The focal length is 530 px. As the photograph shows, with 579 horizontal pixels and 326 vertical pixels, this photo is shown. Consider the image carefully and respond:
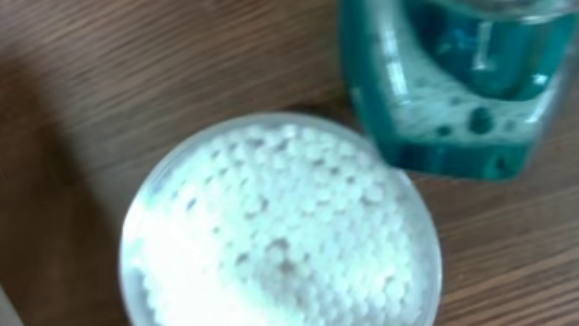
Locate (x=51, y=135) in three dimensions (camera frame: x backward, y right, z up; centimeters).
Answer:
(-21.8, -9.7, 1.1)

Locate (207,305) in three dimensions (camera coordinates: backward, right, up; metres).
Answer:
(-0.140, -0.021, -0.037)

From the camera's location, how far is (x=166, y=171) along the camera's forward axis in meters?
0.132

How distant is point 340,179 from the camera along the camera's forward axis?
131mm

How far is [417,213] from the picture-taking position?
13.0 centimetres

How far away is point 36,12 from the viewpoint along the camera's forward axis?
211 millimetres

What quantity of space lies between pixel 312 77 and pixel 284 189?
0.082 m

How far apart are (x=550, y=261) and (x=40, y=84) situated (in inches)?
8.45

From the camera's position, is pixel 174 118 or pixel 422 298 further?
pixel 174 118

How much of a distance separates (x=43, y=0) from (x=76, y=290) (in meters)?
0.120

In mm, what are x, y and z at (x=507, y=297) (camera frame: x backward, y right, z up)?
(-210, 87, -54)

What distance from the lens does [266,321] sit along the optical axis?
0.457 feet

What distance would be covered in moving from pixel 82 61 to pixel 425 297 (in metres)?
0.159

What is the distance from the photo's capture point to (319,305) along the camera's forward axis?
0.450ft

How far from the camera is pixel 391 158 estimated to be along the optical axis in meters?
0.127

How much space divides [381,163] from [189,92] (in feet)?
0.344

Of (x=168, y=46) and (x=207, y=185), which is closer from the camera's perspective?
(x=207, y=185)

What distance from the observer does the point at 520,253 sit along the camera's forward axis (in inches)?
8.12

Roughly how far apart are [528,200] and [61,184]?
187 millimetres

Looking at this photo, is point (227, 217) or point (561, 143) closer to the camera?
point (227, 217)

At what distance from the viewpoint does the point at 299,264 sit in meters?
0.136
